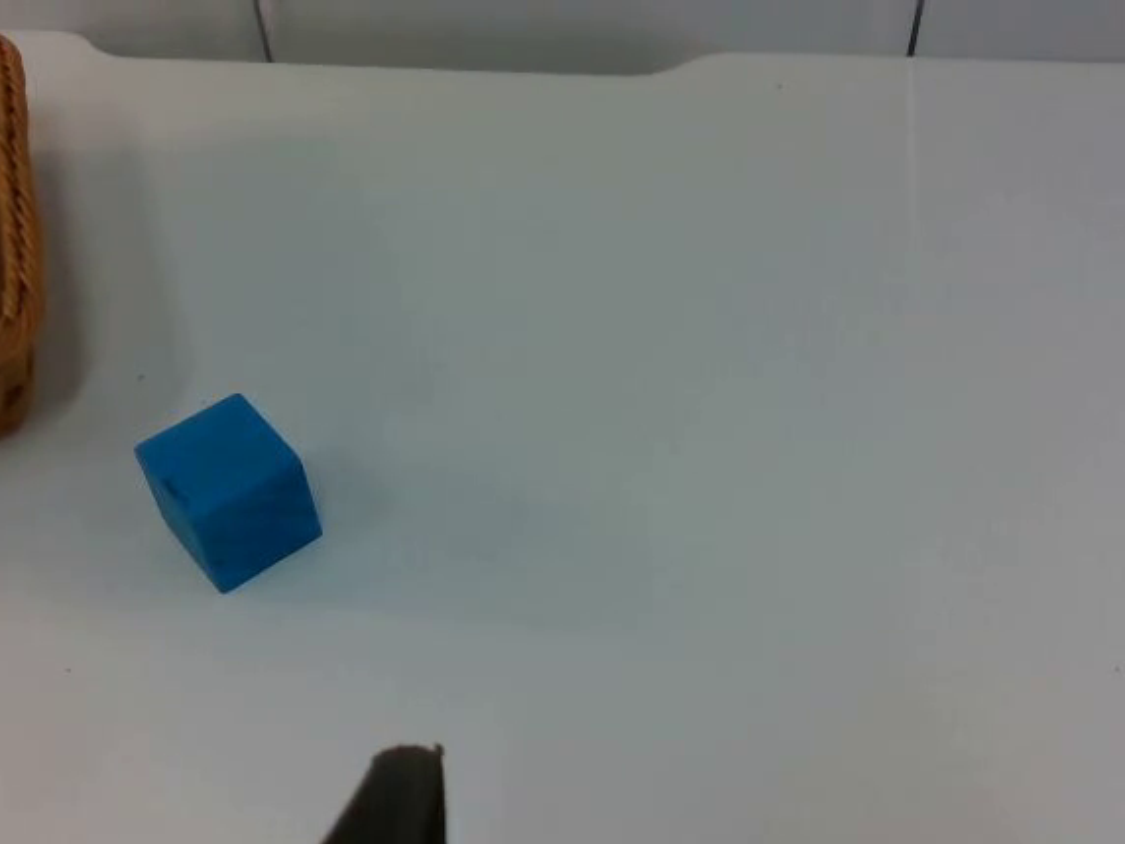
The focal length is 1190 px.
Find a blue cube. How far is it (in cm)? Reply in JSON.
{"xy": [227, 481], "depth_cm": 46.2}
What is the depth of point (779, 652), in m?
0.450
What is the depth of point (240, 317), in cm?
59.7
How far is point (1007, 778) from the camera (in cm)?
41.2
